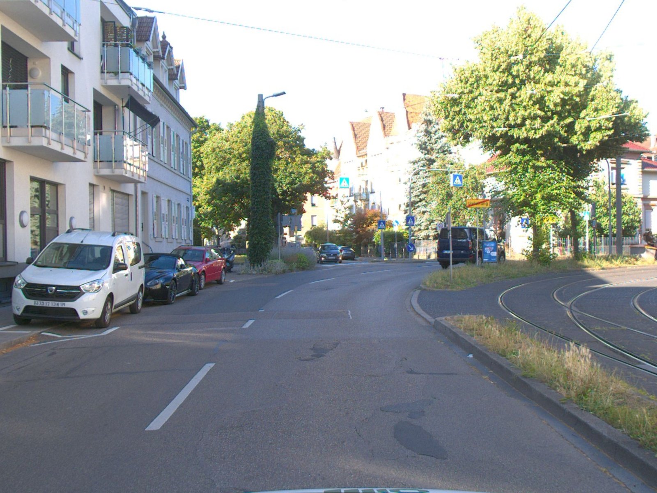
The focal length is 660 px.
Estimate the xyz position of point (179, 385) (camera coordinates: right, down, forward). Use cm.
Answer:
(-174, 154, 776)

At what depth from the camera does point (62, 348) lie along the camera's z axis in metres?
11.3

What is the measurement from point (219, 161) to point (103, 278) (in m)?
43.9

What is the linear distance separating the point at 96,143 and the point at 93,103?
2.53 meters

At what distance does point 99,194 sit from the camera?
2267cm

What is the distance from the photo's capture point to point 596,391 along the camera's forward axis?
6062 millimetres

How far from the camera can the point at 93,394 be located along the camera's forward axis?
761cm

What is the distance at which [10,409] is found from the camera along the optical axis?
7.08m

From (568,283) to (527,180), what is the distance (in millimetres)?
9833

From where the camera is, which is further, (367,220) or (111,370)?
(367,220)

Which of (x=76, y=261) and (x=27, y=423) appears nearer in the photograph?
(x=27, y=423)

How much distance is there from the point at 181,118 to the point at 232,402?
32076 mm

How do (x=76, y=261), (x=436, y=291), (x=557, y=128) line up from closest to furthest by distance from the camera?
(x=76, y=261) < (x=436, y=291) < (x=557, y=128)

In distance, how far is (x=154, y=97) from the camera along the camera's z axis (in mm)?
30805

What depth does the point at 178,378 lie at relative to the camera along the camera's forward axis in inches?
322

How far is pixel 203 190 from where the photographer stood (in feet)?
205

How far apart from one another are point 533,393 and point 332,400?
2098 millimetres

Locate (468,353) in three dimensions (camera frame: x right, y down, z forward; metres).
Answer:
(2.05, 1.48, 9.66)

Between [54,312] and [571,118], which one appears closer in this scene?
[54,312]

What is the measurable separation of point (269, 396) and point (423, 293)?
1249 centimetres

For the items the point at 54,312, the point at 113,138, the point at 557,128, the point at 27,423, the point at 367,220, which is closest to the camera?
the point at 27,423

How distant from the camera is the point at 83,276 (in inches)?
509

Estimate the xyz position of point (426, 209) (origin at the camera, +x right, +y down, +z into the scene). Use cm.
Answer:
(924, -334, 6244)
